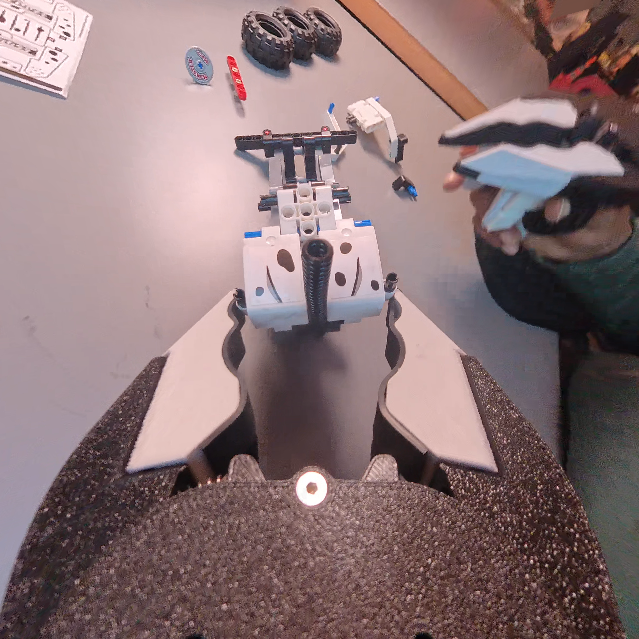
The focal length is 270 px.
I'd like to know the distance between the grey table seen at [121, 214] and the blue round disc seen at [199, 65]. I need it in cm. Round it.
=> 17 centimeters
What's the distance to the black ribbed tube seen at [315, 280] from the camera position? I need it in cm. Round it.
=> 9 centimeters
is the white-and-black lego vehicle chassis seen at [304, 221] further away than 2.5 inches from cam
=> Yep
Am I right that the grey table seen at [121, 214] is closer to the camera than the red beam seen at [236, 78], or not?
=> Yep
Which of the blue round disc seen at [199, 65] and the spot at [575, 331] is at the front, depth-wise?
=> The blue round disc seen at [199, 65]
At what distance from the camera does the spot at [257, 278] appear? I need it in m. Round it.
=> 0.11 meters
